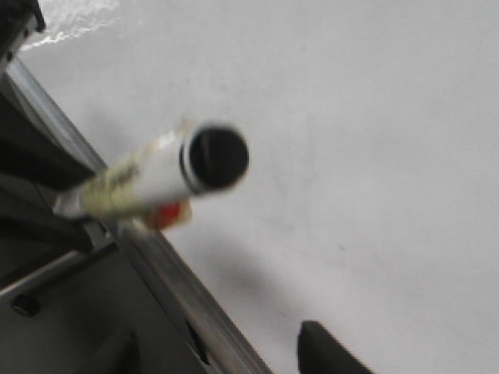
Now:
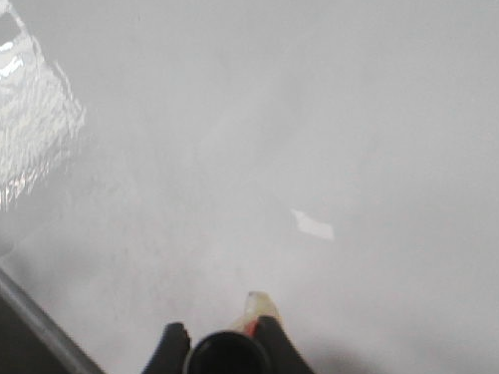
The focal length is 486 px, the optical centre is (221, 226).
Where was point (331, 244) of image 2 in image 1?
[416, 117]
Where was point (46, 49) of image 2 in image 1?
out of view
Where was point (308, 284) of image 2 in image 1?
[377, 150]
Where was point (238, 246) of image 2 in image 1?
[315, 103]
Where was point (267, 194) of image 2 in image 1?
[366, 59]
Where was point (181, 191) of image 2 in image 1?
[271, 40]
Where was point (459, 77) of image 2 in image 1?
out of view
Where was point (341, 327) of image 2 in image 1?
[396, 194]
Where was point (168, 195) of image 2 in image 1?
[255, 41]
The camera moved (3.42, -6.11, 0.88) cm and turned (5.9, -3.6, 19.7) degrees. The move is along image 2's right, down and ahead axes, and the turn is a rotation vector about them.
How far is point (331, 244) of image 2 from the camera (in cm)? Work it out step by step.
Match in image 1: (416, 117)
Lens distortion: small
Corrected for the turn = (416, 117) rotated by (-5.9, 3.6, -19.7) degrees = (406, 102)
Disparity in y = 102 - 244 = -142 px
Pixels from centre = 102 - 226 = -124 px
Depth = (focal length × move down - pixels from centre × move ahead) / disparity = (486 × (-6.11) - (-124) × 0.88) / (-142) = (-2969.46 - (-109.12)) / (-142) = -2860.34 / (-142) = 20.1 cm
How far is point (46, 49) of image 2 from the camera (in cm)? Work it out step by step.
Match in image 1: out of view, so can't triangulate
Estimated depth ≈ 36.9 cm
